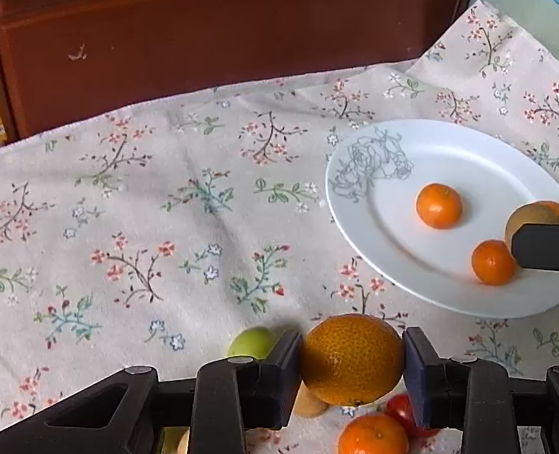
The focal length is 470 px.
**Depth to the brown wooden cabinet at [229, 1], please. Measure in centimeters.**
It's roughly 34.3 cm from the lens.

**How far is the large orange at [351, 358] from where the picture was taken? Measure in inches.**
The large orange at [351, 358] sits about 5.2 in away.

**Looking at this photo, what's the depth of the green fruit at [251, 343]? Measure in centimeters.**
Approximately 22.6 cm.

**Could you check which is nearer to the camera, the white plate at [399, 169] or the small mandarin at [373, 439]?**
Looks like the small mandarin.

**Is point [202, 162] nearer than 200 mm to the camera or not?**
No

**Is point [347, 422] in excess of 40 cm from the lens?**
No

